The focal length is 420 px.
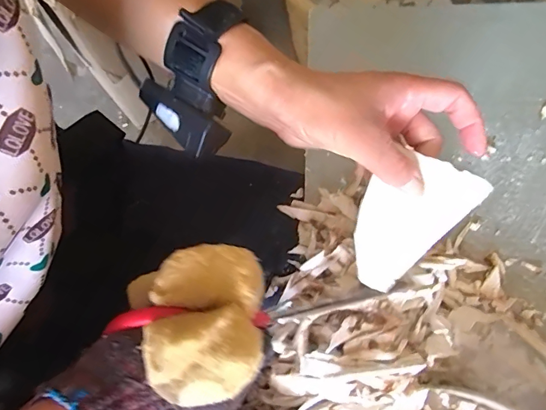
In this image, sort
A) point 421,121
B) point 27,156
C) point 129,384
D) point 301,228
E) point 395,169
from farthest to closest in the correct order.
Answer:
point 301,228
point 421,121
point 395,169
point 129,384
point 27,156

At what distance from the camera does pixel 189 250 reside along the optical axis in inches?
9.11

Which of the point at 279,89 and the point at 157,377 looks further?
the point at 279,89

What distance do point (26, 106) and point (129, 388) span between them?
0.14 meters

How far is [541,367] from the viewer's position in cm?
30.4

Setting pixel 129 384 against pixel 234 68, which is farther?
pixel 234 68

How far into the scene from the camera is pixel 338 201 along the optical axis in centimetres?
36.2

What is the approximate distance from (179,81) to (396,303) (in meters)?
0.22

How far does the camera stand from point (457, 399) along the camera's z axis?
29.5 centimetres

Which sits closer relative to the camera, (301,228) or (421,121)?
(421,121)

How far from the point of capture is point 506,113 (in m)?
0.39

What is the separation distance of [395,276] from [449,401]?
105mm

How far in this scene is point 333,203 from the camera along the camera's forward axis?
363mm

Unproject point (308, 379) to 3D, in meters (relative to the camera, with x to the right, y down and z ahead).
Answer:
(0.024, 0.114, 0.277)

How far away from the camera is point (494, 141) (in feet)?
1.23

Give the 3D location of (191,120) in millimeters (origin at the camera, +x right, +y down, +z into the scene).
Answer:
(-57, -59, 299)

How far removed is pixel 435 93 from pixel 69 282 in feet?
0.99

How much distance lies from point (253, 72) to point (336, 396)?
0.687 feet

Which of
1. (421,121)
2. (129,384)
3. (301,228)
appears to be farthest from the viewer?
(301,228)

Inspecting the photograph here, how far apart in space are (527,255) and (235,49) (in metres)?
0.28

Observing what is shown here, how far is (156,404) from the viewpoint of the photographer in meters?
0.22

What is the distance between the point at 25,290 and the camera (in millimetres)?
231

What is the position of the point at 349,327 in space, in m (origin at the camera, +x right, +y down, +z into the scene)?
(0.051, 0.081, 0.281)
